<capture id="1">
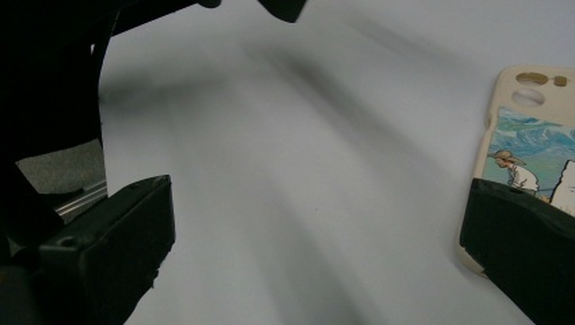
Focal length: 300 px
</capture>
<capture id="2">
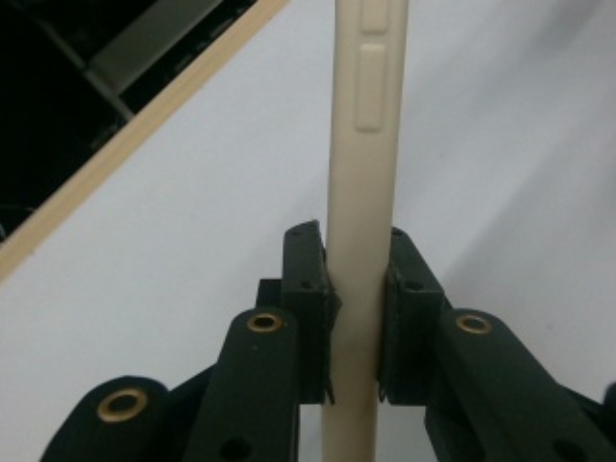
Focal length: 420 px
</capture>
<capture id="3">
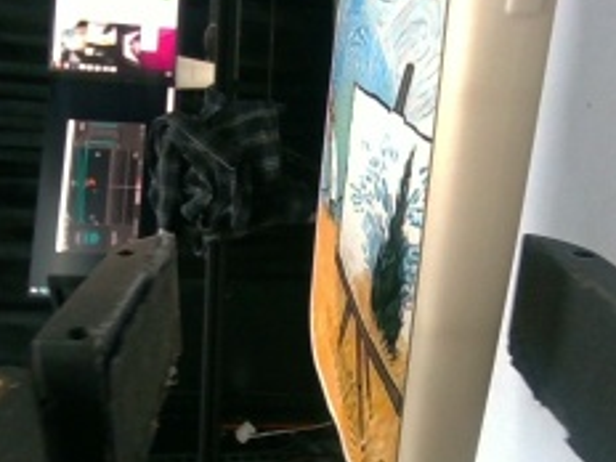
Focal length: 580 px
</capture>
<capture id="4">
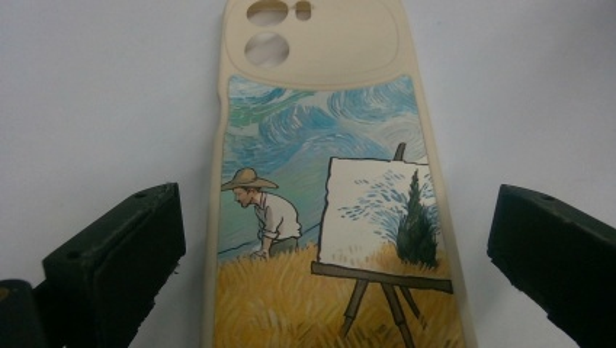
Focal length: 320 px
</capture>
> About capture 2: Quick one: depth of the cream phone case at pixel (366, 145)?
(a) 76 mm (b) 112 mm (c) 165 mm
(a)
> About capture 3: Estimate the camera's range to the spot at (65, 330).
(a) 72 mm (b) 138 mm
(a)
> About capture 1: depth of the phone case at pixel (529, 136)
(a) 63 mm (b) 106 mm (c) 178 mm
(c)
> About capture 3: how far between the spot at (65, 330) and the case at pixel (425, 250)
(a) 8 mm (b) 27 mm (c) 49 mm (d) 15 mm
(c)
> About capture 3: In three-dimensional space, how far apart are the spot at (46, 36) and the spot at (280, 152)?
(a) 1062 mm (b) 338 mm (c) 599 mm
(a)
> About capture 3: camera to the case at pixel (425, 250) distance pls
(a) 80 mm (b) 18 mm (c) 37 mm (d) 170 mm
(a)
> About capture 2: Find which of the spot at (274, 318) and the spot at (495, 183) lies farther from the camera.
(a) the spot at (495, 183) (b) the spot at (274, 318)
(a)
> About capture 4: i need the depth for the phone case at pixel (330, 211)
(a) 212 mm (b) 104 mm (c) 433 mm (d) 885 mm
(b)
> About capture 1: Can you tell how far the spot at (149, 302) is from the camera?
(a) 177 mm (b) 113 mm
(a)
